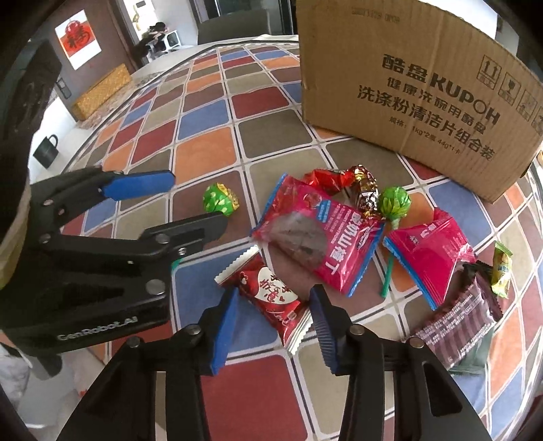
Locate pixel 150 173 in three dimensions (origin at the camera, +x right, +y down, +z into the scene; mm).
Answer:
(-93, -45, 131)

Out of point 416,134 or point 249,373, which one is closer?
point 249,373

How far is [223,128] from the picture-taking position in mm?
213

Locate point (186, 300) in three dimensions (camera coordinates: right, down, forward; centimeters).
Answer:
(-6.3, 4.8, 13.5)

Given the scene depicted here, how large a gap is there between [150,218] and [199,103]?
0.654 feet

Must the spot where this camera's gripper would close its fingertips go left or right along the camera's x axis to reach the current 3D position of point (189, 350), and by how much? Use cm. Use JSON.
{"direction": "left", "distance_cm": 3.2}

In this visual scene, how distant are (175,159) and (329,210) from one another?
0.568 ft

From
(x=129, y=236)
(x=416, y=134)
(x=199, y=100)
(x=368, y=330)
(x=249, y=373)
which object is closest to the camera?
(x=368, y=330)

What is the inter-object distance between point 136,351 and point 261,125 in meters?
0.223

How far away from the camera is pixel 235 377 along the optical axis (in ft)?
0.358

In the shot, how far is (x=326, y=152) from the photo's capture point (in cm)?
17.7

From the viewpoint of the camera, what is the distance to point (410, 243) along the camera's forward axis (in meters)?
0.109

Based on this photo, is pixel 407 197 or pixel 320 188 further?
pixel 320 188

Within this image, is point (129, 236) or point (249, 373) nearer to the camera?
point (249, 373)

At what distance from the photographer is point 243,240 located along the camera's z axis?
0.150 meters

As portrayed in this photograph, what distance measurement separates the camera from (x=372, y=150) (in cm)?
17.3

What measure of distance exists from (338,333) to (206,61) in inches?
23.62

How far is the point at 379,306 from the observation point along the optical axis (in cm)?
11.8

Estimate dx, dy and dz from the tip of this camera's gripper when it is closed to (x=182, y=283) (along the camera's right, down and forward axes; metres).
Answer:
(-0.069, 0.000, 0.012)

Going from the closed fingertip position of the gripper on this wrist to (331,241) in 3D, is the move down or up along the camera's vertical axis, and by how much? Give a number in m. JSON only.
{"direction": "up", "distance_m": 0.032}

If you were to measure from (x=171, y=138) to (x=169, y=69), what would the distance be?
0.461 metres

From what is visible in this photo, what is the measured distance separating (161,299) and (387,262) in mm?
135

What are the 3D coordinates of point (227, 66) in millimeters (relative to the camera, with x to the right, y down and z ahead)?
(-98, -346, 323)

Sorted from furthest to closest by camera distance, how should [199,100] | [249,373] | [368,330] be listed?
1. [199,100]
2. [249,373]
3. [368,330]

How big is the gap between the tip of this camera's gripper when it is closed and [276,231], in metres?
0.038

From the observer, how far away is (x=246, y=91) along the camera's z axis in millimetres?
250

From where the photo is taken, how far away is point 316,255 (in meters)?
0.124
